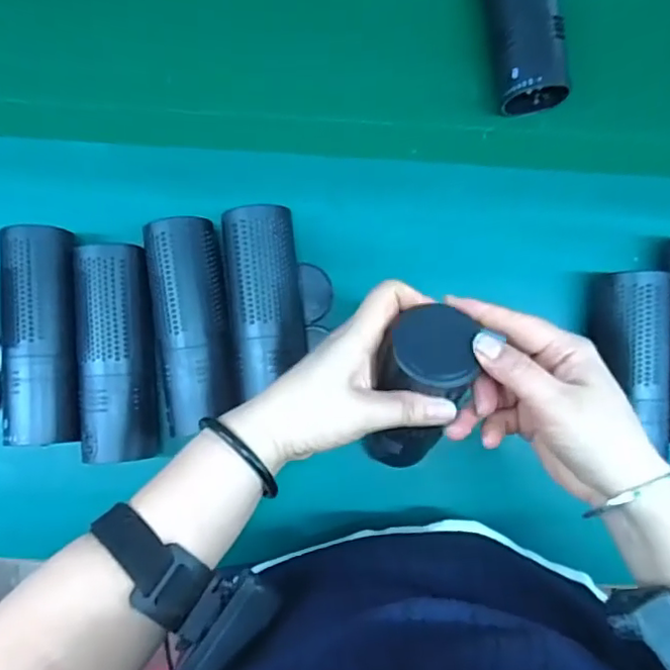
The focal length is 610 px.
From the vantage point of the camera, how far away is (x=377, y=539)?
0.414 meters

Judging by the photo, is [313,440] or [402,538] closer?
[313,440]

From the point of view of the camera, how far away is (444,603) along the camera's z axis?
31.0 cm

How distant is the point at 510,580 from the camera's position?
14.76 inches

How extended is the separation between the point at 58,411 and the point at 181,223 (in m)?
0.168

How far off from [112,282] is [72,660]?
0.891 feet

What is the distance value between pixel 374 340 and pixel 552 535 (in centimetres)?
24.3

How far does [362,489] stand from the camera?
1.689ft

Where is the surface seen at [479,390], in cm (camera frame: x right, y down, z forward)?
(8.6, 3.4, 36.1)

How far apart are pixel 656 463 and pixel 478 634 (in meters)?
0.134

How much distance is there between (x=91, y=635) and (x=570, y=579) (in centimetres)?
31.6

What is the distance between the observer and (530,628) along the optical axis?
29.5 centimetres

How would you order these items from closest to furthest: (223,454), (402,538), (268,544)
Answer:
(223,454)
(402,538)
(268,544)

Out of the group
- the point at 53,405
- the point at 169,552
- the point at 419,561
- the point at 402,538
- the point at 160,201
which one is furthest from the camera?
the point at 160,201

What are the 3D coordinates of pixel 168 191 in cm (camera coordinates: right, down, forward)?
(-23.1, -19.7, 85.6)

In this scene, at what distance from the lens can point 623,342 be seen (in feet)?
1.544

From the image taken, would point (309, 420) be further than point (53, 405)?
No

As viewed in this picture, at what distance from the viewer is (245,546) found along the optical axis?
0.503 metres

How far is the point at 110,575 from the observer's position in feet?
0.940

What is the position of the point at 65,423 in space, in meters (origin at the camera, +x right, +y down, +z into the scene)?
(-0.203, 0.068, 0.453)

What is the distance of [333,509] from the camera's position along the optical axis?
0.514 metres

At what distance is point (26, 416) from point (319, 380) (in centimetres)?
24.2

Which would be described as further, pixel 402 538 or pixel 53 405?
pixel 53 405
